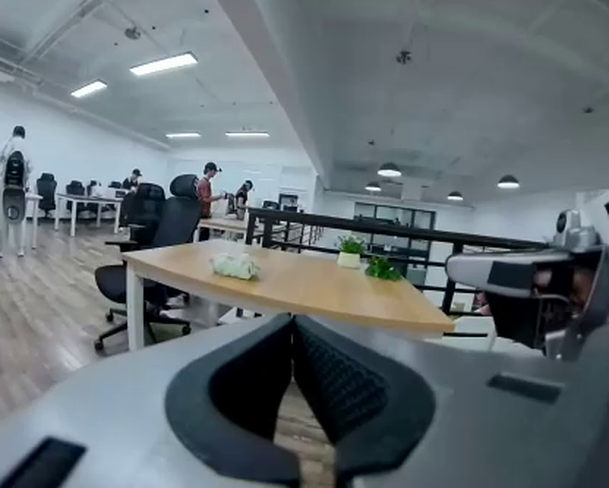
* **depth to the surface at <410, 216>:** 742.3 cm
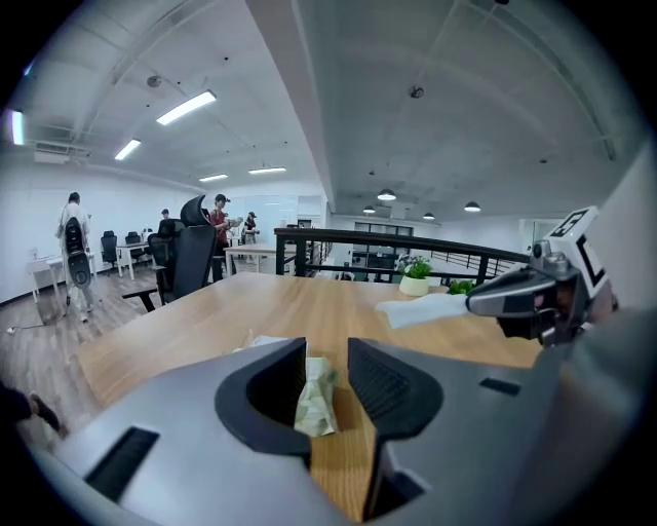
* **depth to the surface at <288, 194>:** 531.0 cm
